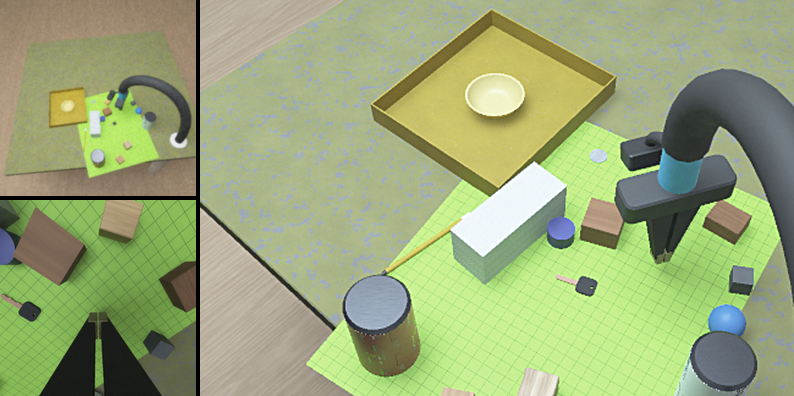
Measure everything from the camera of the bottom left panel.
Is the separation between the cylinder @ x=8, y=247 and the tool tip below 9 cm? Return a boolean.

false

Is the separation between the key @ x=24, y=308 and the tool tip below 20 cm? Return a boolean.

true

